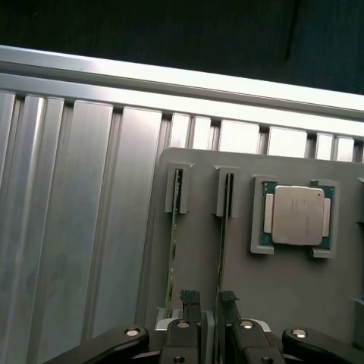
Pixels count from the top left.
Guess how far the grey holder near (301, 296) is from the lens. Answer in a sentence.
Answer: The grey holder near (301, 296) is at a depth of 8.9 in.
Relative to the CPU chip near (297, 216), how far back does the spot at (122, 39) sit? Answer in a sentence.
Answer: Relative to the CPU chip near (297, 216), the spot at (122, 39) is further back by 35.4 in.
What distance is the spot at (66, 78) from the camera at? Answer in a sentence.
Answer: The spot at (66, 78) appears at a camera distance of 9.8 in.
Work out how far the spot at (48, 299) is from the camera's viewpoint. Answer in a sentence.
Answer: By my estimate, the spot at (48, 299) is 9.3 in from the camera.
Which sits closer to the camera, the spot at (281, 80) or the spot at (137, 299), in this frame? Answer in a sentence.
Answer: For the spot at (281, 80) versus the spot at (137, 299), closer to the camera is the spot at (137, 299).
